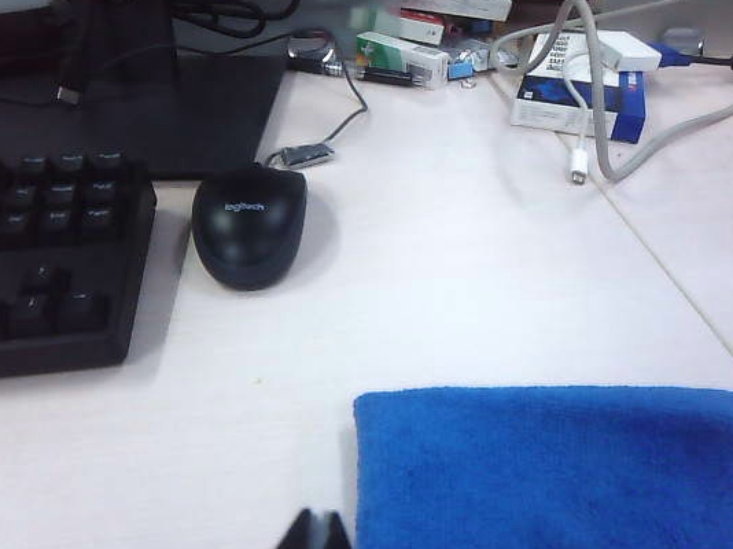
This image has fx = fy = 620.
> Where along the depth axis is the keyboard at (25, 261), counting from the camera (m)?
0.302m
> Where along the depth axis is point (721, 177), counting from the camera (m)?
0.432m
> Where along the depth axis is point (449, 467), counting from the camera (m)?
0.223m
> Where along the depth axis is point (383, 476), counting from the camera (m)?
0.222m
